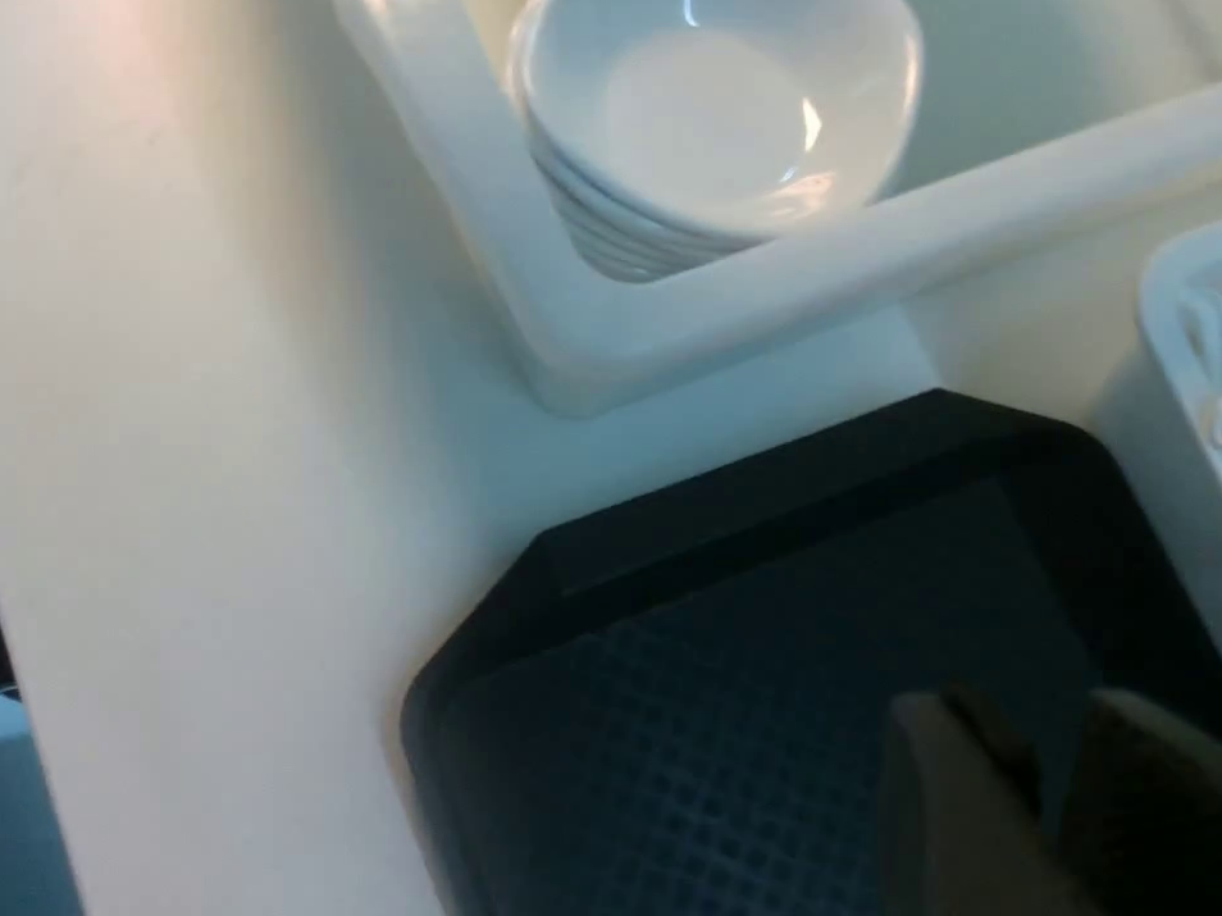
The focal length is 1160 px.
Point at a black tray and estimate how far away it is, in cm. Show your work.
Location: (647, 702)
Endpoints: (429, 823), (1165, 557)
Apparent size = sqrt((1165 - 429)^2 + (823 - 557)^2) = 783 px
True size ≈ 28.6 cm
Distance = focal length * true size / apparent size = 1160 * 28.6 / 783 = 42.4 cm
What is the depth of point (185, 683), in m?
0.386
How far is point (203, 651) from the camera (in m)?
0.390
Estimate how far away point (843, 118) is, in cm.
36.9
